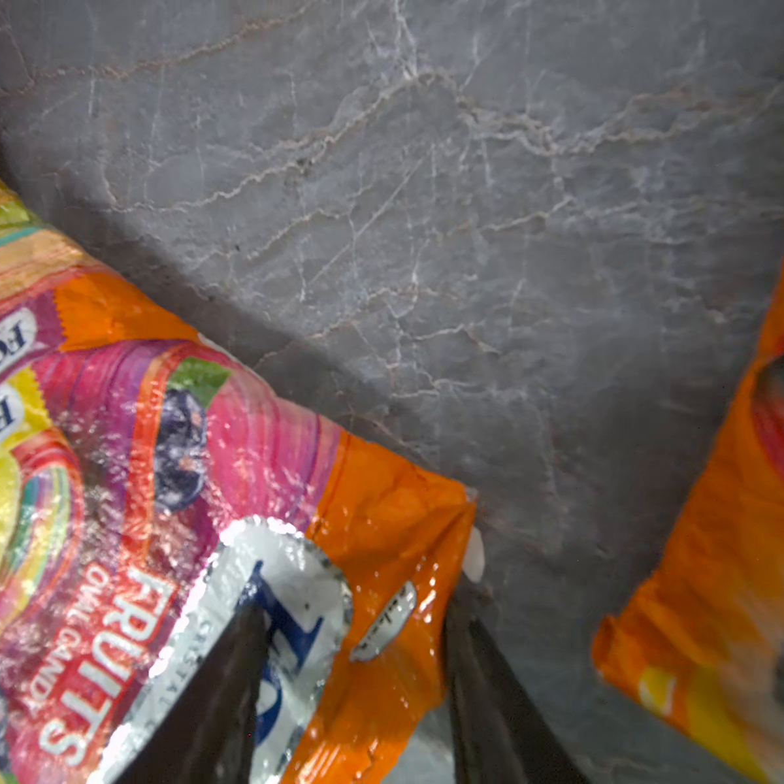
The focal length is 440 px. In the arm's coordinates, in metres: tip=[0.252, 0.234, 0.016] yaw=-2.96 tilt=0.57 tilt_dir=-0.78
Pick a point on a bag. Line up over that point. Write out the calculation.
Bag: pixel (98, 491)
Going straight down, the gripper lands at: (348, 632)
Gap right in the image ≈ -0.042 m
Gap up in the image ≈ 0.030 m
Image right, in the arm's axes = (cos(yaw), sin(yaw)) = (cos(-2.96), sin(-2.96)) = (-0.984, -0.181)
Image up, in the arm's axes = (-sin(yaw), cos(yaw)) = (0.181, -0.984)
Move = gap right * image right + gap up * image up = -0.042 * (-0.984, -0.181) + 0.030 * (0.181, -0.984) = (0.047, -0.022) m
New position = tip + move = (0.252, 0.234) + (0.047, -0.022) = (0.299, 0.212) m
Length of the move = sqrt(0.047^2 + (-0.022)^2) = 0.052 m
Lined up to begin with (within 0.02 m)? 0.052 >= 0.02, so no
